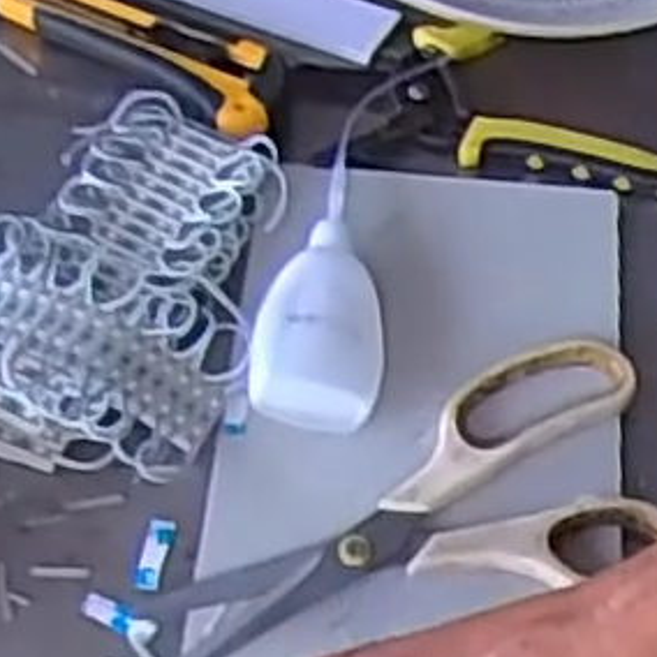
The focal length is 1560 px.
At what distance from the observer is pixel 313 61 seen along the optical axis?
0.651 m

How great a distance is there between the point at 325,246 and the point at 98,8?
16.5 centimetres

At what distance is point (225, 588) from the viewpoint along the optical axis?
19.62 inches

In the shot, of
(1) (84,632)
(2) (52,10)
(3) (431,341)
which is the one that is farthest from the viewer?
(2) (52,10)

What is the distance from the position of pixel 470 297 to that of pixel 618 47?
0.447 ft

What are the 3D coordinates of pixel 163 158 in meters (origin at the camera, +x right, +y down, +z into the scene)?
(-0.061, -0.063, 0.589)

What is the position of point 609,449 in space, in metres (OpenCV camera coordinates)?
(0.097, 0.042, 0.531)

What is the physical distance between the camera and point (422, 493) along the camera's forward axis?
20.29 inches

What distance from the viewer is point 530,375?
0.543 m

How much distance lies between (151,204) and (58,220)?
3.3cm

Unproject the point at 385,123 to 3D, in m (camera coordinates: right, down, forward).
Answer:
(0.023, -0.082, 0.623)

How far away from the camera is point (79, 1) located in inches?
25.45

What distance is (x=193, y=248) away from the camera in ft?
1.863

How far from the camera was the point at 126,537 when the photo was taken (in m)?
0.516

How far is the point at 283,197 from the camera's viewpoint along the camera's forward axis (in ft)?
1.918

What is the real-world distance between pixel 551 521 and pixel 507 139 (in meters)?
0.174

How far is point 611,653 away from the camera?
0.357 m

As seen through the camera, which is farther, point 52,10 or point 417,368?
point 52,10

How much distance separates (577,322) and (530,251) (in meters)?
0.037

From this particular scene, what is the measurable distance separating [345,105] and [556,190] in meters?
0.096

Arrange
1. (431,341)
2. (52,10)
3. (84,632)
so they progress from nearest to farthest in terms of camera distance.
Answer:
(84,632)
(431,341)
(52,10)

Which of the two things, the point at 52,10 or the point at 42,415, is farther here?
the point at 52,10
